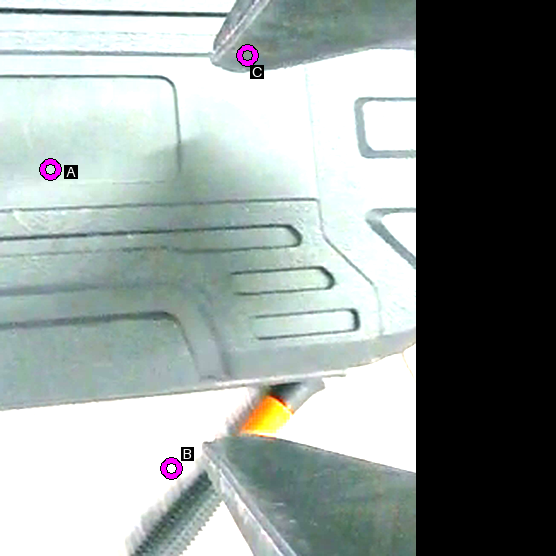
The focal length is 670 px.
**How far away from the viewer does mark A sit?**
166 millimetres

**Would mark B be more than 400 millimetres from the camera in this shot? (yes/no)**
no

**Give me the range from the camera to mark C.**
137 millimetres

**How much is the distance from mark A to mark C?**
59 millimetres

